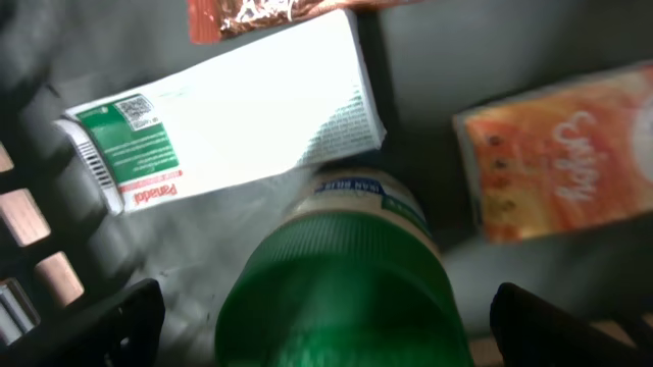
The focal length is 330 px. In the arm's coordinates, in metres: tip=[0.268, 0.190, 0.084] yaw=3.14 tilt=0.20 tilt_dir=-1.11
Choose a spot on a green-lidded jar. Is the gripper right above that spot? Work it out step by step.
Green-lidded jar: at (339, 302)
Going straight down, the gripper lands at: (325, 301)
Gap right in the image ≈ 0.005 m
Gap up in the image ≈ 0.014 m
Image right, in the arm's axes = (cos(yaw), sin(yaw)) = (cos(3.14), sin(3.14)) = (-1.000, 0.002)
Image up, in the arm's axes = (-sin(yaw), cos(yaw)) = (-0.002, -1.000)
Move = gap right * image right + gap up * image up = 0.005 * (-1.000, 0.002) + 0.014 * (-0.002, -1.000) = (-0.005, -0.014) m
Target = tip + move = (0.268, 0.190) + (-0.005, -0.014) = (0.263, 0.176) m
Distance to move = sqrt((-0.005)^2 + (-0.014)^2) = 0.015 m
Lined up (within 0.02 m)? 0.015 < 0.02, so yes
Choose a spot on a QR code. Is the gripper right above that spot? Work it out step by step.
QR code: at (135, 107)
Going straight down, the gripper lands at: (325, 301)
Gap right in the image ≈ -0.082 m
Gap up in the image ≈ 0.051 m
Image right, in the arm's axes = (cos(yaw), sin(yaw)) = (cos(3.14), sin(3.14)) = (-1.000, 0.002)
Image up, in the arm's axes = (-sin(yaw), cos(yaw)) = (-0.002, -1.000)
Move = gap right * image right + gap up * image up = -0.082 * (-1.000, 0.002) + 0.051 * (-0.002, -1.000) = (0.082, -0.051) m
Target = tip + move = (0.268, 0.190) + (0.082, -0.051) = (0.350, 0.139) m
Distance to move = sqrt(0.082^2 + (-0.051)^2) = 0.097 m
Lined up (within 0.02 m)? 0.097 >= 0.02, so no
